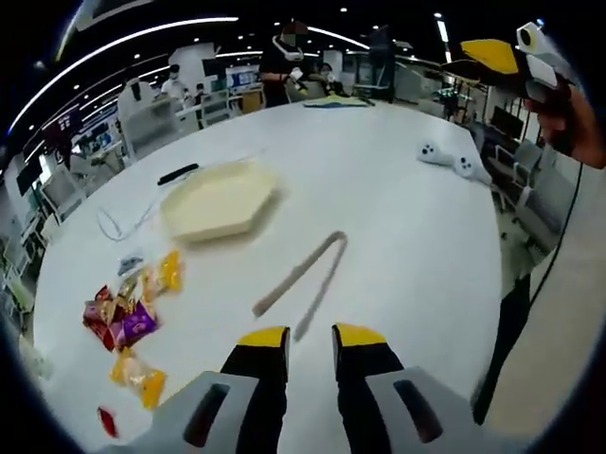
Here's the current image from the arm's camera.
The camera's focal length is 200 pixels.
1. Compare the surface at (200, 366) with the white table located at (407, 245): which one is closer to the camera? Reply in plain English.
The surface at (200, 366) is closer.
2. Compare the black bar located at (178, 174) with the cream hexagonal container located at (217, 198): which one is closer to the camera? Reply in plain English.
The cream hexagonal container is closer.
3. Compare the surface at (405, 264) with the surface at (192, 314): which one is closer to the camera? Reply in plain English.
The surface at (192, 314) is closer.
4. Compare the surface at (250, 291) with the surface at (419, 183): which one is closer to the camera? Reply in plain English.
The surface at (250, 291) is closer.
